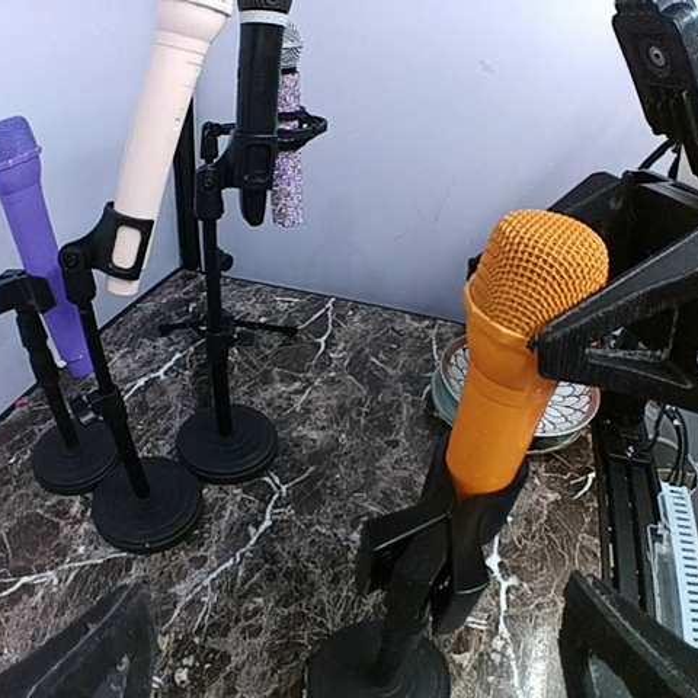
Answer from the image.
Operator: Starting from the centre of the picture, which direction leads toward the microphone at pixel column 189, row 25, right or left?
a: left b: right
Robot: a
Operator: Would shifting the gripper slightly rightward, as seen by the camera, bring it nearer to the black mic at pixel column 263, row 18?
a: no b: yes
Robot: a
